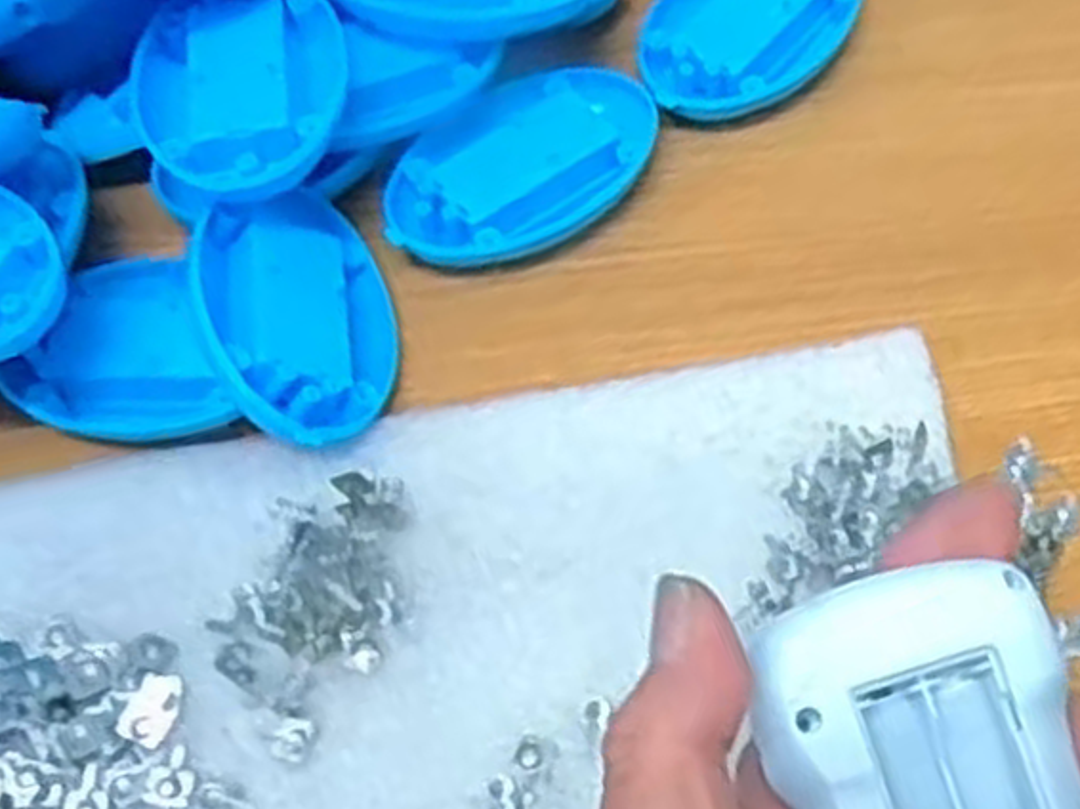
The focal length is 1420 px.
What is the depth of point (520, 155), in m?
0.40
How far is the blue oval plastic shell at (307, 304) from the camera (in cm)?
36.7
